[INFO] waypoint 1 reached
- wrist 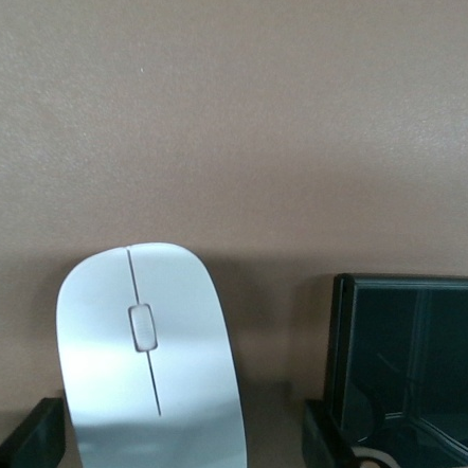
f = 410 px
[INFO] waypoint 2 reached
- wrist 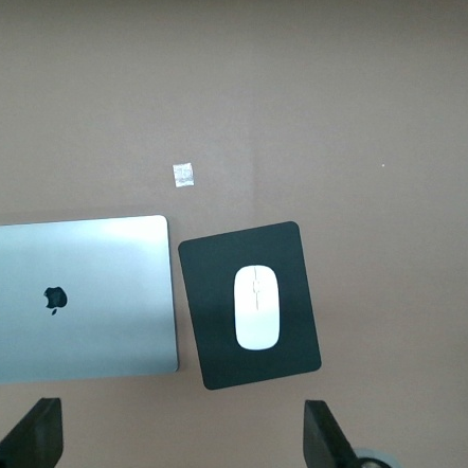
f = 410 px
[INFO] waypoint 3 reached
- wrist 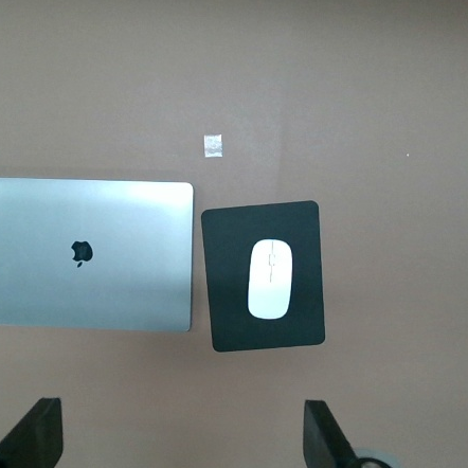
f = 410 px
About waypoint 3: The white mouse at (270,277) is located 43cm from the end effector's fingertips.
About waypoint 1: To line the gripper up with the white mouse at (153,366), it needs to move 1cm left.
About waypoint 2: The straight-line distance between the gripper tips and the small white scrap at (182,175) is 41cm.
